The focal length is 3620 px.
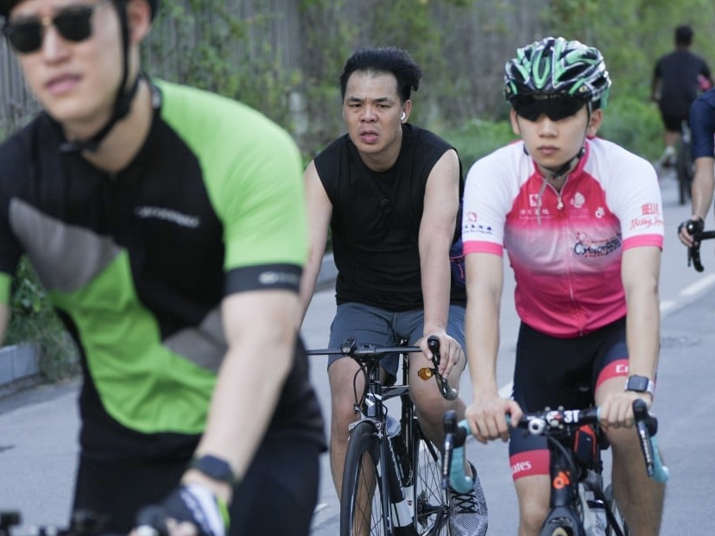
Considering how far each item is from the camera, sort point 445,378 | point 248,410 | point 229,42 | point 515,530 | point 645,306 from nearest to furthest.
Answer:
point 248,410 < point 645,306 < point 445,378 < point 515,530 < point 229,42

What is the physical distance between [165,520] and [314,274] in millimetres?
6581

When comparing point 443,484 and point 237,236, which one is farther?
point 443,484

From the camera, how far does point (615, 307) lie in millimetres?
10551

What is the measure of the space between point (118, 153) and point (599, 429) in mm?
3649

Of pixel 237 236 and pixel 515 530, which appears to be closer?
pixel 237 236

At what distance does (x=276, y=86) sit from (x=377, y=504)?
1068 inches

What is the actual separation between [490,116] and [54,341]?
32.1 m

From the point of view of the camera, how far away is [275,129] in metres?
6.52

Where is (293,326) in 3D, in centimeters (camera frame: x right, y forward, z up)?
(-11, 638, -10)

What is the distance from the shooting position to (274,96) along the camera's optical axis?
38222 millimetres

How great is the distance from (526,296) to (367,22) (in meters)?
35.3

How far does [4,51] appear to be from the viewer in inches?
1157

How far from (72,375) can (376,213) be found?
474 inches

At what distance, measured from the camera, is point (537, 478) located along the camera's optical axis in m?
9.71

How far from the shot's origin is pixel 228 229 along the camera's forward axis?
6.35 meters

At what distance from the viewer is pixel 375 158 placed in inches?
483

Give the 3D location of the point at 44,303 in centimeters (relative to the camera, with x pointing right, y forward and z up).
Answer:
(-207, 2396, -23)

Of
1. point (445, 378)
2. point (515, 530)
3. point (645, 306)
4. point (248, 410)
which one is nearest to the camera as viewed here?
point (248, 410)

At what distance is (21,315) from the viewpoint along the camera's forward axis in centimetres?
2354

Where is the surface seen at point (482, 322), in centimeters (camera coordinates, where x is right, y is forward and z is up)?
(34, 982, -15)

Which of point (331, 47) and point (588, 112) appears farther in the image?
point (331, 47)

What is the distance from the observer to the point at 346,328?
1254cm
